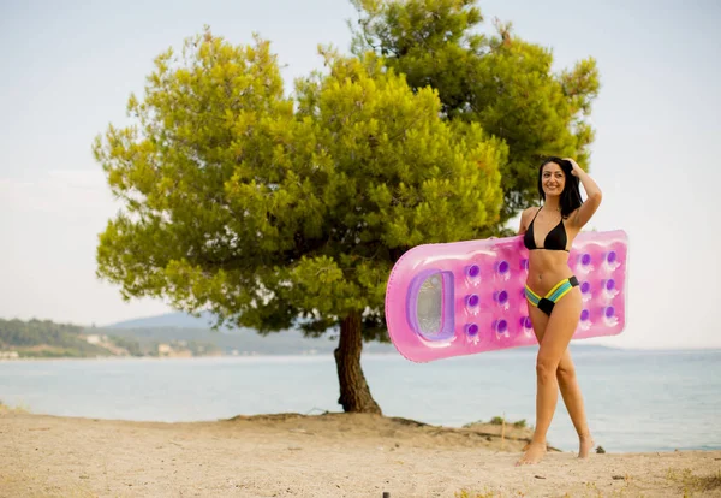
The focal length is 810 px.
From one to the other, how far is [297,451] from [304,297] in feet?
7.07

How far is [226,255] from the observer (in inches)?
408

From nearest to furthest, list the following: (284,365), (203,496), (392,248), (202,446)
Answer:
(203,496), (202,446), (392,248), (284,365)

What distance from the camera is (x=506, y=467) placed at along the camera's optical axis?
19.7ft

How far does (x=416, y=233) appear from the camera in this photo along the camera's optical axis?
9.02m

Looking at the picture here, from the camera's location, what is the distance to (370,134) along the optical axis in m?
9.38

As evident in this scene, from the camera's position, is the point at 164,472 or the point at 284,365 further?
the point at 284,365

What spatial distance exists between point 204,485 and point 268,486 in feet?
1.63

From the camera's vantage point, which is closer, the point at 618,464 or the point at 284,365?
the point at 618,464

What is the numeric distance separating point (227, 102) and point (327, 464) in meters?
5.00

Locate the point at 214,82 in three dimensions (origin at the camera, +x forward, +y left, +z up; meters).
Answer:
(9.94, 1.79, 2.04)

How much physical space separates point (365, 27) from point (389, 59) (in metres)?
0.59

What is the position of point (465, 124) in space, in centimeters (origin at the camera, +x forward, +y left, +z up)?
(1018, -132, 156)

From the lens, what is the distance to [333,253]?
9938mm

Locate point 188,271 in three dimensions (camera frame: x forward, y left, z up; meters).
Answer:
(9.46, 2.01, -0.26)

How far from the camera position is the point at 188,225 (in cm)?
1014

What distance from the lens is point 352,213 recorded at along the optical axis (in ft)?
31.7

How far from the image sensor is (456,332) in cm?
632

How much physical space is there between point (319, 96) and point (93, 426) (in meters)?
4.70

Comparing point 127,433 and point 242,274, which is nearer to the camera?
point 127,433

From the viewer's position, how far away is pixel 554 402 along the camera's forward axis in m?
6.07

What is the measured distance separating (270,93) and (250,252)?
2.00 m

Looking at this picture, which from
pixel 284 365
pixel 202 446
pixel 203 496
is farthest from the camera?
pixel 284 365
